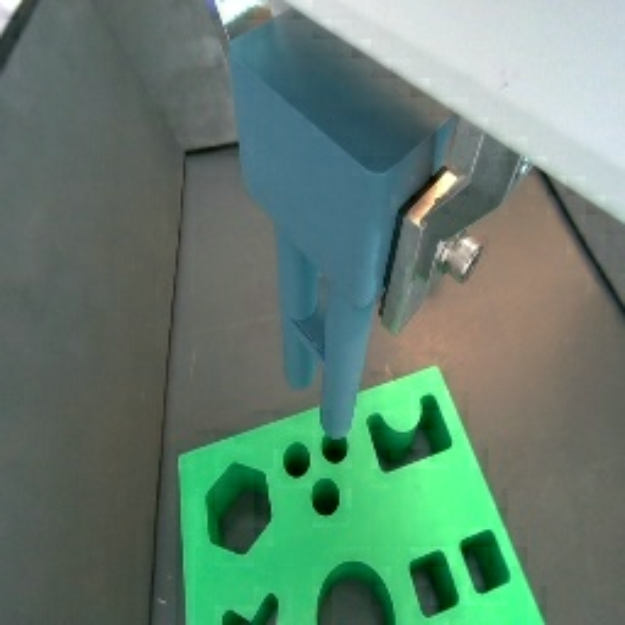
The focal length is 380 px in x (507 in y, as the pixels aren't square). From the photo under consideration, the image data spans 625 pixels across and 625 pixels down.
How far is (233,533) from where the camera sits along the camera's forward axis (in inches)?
12.84

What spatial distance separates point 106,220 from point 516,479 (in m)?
0.452

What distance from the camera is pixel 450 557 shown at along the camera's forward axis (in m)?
0.268

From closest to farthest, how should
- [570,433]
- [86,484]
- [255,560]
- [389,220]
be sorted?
[389,220] < [255,560] < [86,484] < [570,433]

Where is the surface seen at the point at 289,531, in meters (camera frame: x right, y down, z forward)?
(-0.012, 0.120, 0.282)

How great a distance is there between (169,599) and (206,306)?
0.745 ft

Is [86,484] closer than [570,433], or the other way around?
[86,484]

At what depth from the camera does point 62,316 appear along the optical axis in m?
0.337

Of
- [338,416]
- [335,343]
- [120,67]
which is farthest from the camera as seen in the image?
[120,67]

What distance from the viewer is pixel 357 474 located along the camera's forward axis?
298 mm

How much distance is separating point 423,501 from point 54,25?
0.569 meters

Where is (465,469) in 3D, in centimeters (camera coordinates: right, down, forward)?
(12.4, 9.0, 29.5)

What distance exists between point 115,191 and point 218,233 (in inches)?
4.90

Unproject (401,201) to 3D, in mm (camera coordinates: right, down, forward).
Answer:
(25, -22, 99)

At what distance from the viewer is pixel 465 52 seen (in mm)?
61

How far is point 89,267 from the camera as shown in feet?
1.232

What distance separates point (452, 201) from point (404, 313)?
33mm

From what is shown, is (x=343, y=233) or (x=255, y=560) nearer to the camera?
(x=343, y=233)

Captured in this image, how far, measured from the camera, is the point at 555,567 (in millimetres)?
305

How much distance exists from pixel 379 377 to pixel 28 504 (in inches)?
11.97

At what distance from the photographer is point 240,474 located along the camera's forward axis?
0.320m

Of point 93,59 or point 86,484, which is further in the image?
point 93,59

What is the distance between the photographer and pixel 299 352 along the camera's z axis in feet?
0.696
